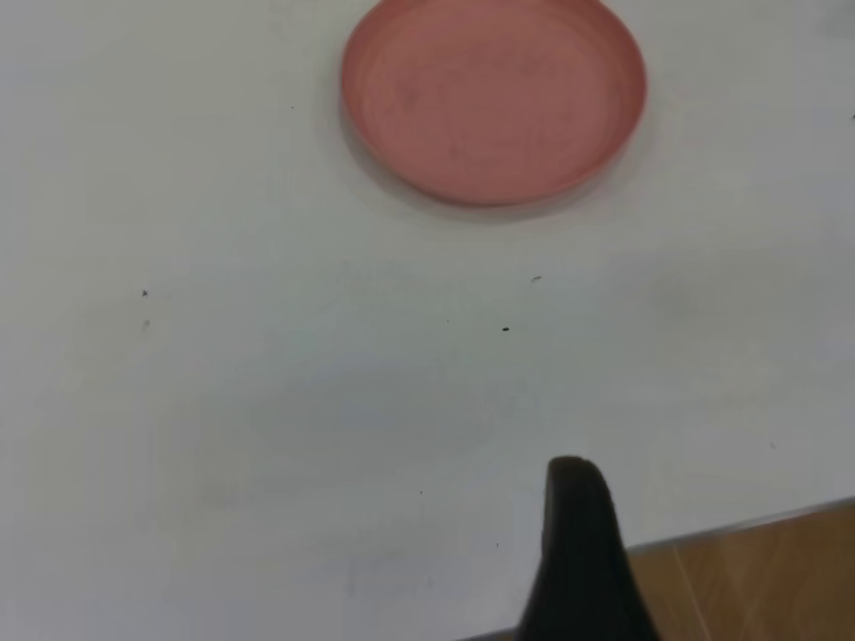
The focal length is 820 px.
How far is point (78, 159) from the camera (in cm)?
52.3
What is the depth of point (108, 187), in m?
0.514
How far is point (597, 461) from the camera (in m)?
0.439
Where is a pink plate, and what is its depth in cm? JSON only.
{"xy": [490, 100], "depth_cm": 54.5}
